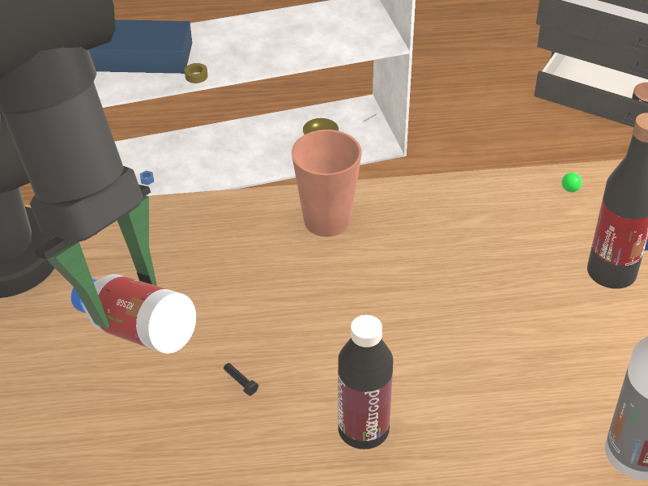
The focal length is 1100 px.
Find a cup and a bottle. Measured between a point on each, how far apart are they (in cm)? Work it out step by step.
Cup: at (326, 189), depth ≈ 131.3 cm
Bottle: at (143, 313), depth ≈ 85.6 cm
Offset across the image ≈ 18.6 cm
Depth offset = 131.3 − 85.6 = 45.7 cm
Total distance = √(offset across the image² + depth offset²) = √(18.6² + 45.7²) = 49.3 cm
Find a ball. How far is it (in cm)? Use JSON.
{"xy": [571, 182], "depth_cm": 141.9}
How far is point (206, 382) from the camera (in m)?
1.221
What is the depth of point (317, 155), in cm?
137.0
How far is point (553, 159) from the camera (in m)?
2.783
